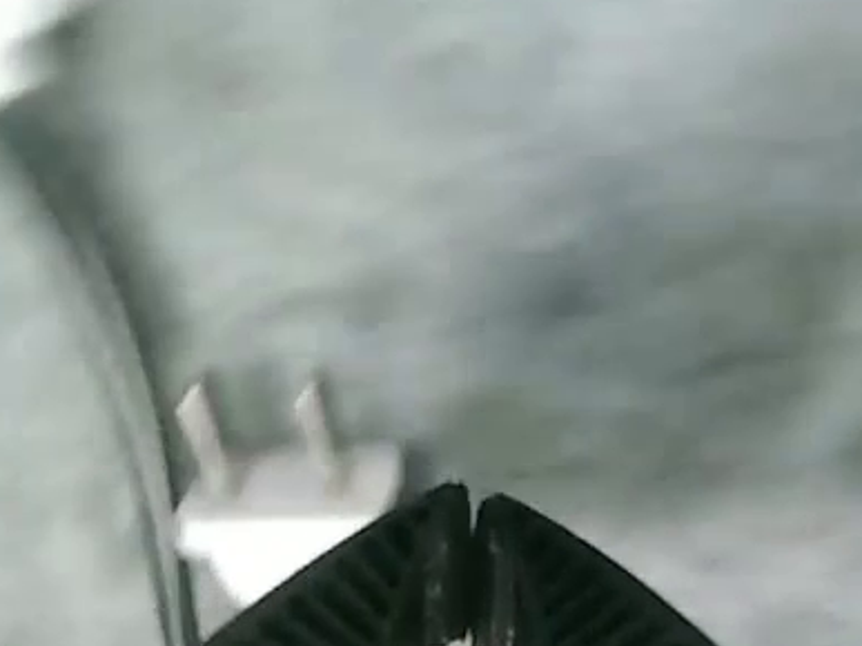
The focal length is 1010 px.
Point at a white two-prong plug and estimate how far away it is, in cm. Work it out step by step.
Location: (261, 513)
Endpoints: (185, 495), (398, 491)
Size in the image = sqrt((398 - 185)^2 + (495 - 491)^2) = 213 px
True size ≈ 3.0 cm
Distance = focal length * true size / size in the image = 1010 * 3.0 / 213 = 14.2 cm
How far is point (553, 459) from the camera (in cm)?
13.5
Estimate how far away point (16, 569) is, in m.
0.150
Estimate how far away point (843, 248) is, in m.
0.117
